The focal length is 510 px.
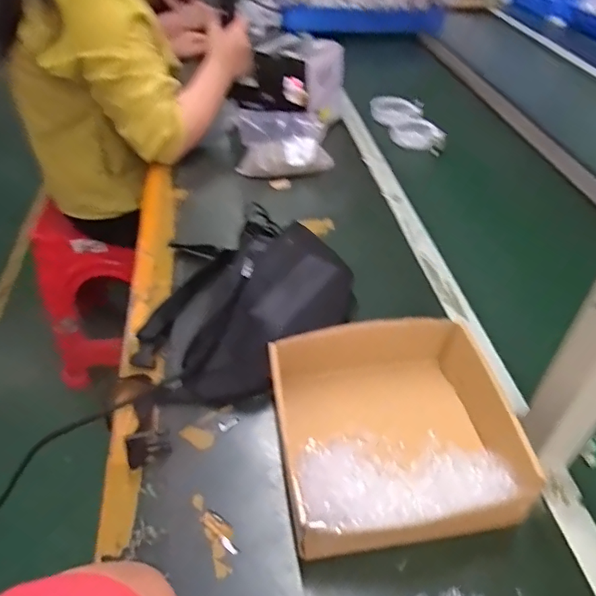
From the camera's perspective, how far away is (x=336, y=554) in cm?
40.5

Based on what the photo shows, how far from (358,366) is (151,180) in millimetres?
558

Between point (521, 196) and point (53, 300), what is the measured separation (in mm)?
1068

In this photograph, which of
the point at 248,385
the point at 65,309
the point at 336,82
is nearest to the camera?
the point at 248,385

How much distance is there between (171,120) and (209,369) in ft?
1.783

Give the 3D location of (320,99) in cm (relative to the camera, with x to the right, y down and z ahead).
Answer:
(4.3, -36.9, 99.2)

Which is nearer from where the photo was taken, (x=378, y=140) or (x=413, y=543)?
(x=413, y=543)

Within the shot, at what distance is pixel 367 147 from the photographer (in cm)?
100.8

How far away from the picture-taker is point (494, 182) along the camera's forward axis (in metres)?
0.819

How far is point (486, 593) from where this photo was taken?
0.390 m

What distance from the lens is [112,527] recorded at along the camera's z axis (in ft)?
1.436

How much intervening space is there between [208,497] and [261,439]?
2.99 inches

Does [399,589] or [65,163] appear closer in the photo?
[399,589]

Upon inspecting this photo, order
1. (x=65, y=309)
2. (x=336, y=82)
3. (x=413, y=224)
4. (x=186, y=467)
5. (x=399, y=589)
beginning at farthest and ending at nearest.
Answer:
(x=65, y=309)
(x=336, y=82)
(x=413, y=224)
(x=186, y=467)
(x=399, y=589)

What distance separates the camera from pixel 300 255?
0.620 m

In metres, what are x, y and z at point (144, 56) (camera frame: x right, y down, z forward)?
(-0.260, -0.407, 0.916)

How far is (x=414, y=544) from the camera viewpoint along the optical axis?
0.416 m

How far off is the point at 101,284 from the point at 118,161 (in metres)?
0.341

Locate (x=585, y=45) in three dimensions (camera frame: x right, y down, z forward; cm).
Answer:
(96.7, -84.5, 175.8)

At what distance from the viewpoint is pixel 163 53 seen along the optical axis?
3.137 feet

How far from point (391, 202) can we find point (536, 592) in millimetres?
613

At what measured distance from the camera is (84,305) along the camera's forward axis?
1276 millimetres

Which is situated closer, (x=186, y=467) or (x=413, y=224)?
(x=186, y=467)
